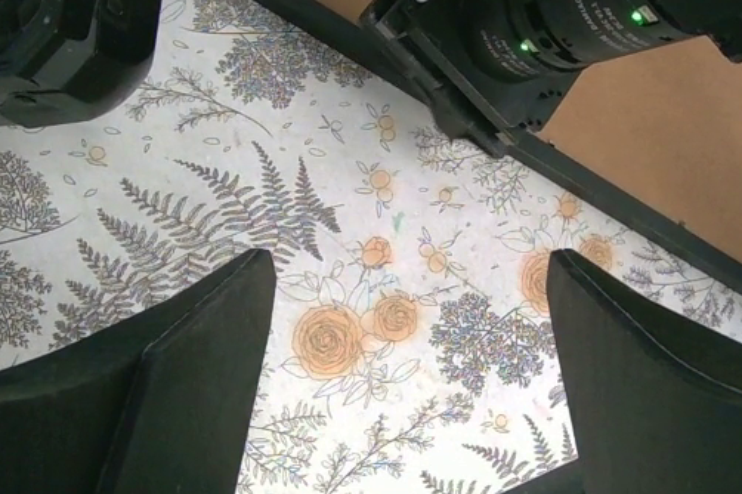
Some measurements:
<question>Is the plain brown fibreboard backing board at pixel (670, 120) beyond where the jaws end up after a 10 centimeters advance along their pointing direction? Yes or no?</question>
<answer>yes</answer>
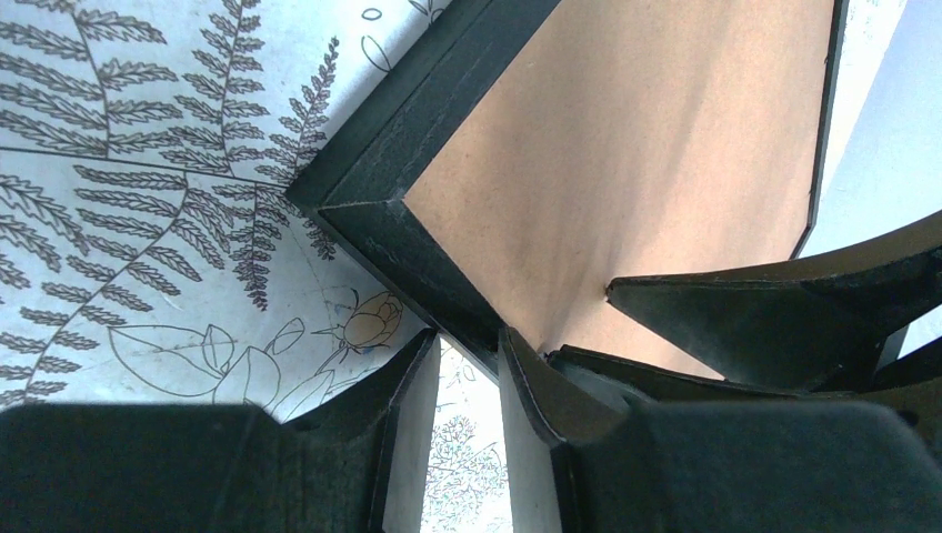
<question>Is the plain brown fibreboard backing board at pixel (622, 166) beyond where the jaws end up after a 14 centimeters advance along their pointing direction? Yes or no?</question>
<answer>no</answer>
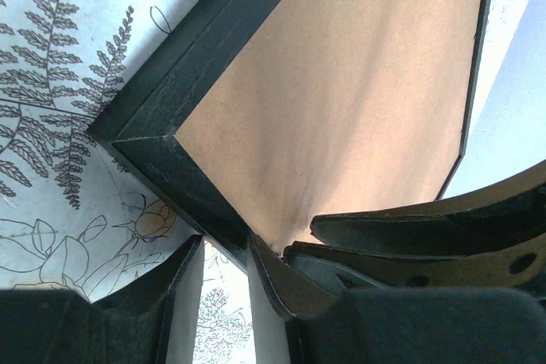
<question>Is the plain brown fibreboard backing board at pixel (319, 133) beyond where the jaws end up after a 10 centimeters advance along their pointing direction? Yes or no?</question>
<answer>no</answer>
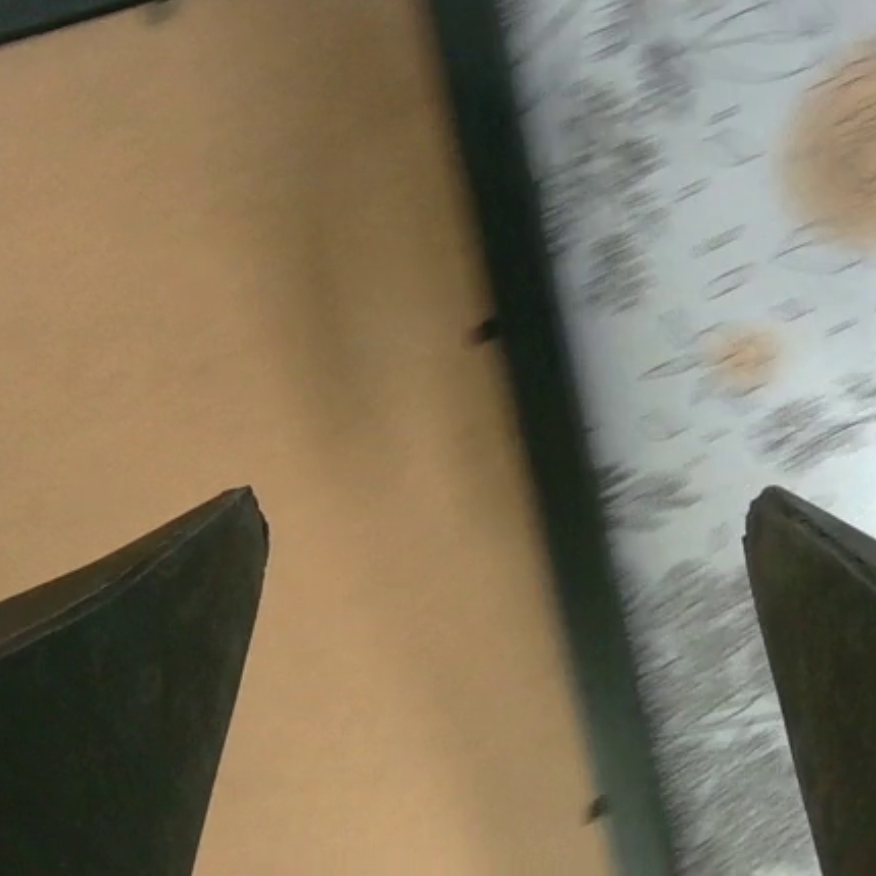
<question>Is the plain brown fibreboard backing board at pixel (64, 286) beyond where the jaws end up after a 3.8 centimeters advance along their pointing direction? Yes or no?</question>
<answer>yes</answer>
